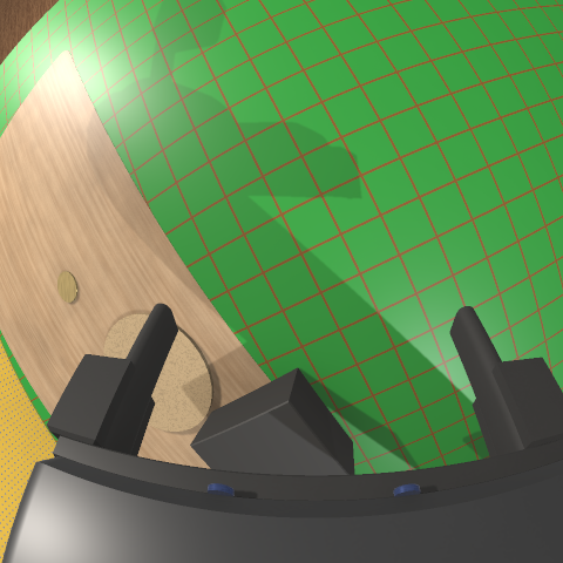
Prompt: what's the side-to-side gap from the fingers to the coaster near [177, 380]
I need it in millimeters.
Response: From here, 102 mm left.

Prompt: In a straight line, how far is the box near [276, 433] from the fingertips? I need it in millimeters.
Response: That's about 99 mm.

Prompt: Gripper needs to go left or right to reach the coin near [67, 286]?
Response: That's left.

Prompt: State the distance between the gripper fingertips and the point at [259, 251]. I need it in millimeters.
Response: Close to 102 mm.

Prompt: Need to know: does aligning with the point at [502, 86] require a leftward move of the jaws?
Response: no

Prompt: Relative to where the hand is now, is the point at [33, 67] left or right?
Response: Left!

